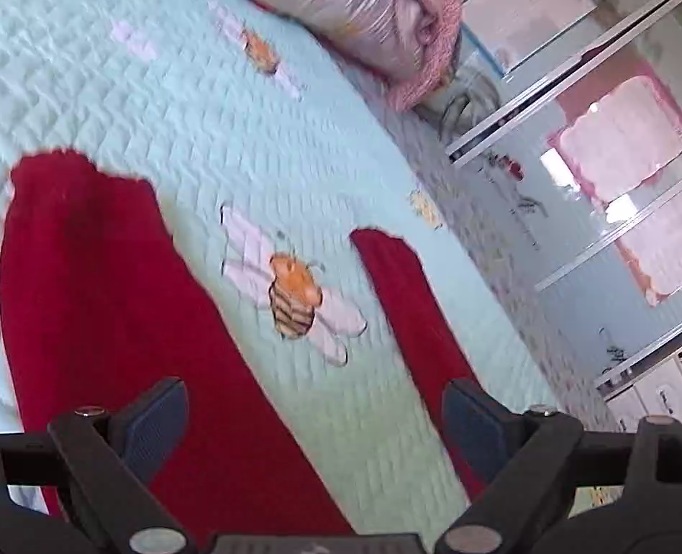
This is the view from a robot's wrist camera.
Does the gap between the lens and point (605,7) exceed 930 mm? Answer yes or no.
yes
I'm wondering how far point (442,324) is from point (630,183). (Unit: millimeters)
~1969 mm
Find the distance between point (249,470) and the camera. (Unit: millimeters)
~205 mm
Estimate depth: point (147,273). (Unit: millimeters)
~231 mm
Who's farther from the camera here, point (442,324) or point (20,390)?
point (442,324)
